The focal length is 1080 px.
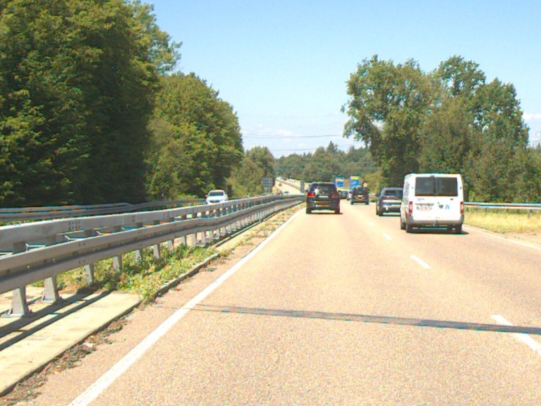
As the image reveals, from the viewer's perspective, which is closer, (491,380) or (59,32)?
(491,380)

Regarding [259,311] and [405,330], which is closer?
[405,330]

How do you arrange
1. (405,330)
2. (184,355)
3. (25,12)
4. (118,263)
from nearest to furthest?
(184,355), (405,330), (118,263), (25,12)

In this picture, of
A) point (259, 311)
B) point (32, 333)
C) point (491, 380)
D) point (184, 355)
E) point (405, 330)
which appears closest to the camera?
point (491, 380)

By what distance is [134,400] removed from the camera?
775 cm

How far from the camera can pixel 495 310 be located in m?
13.1

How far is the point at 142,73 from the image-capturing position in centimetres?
7763

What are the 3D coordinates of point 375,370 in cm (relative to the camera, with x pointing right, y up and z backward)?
(87, -132, -889)

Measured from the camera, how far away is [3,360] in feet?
29.6

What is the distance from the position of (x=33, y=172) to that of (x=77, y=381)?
51830 millimetres

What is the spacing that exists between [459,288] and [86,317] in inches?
255

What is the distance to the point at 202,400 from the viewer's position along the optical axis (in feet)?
25.3

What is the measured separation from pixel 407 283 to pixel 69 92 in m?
46.3

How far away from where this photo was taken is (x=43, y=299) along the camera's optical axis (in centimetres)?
1336

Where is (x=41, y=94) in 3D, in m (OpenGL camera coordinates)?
(-12.38, 5.63, -59.69)

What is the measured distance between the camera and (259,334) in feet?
36.1

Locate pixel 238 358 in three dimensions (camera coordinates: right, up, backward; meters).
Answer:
(-0.27, -1.29, -9.51)

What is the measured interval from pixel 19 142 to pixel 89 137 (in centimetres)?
732

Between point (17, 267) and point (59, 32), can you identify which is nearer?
point (17, 267)

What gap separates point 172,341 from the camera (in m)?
10.6

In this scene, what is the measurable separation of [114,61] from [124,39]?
2252 millimetres

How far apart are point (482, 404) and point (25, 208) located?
53031 millimetres

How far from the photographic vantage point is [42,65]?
60.6 m
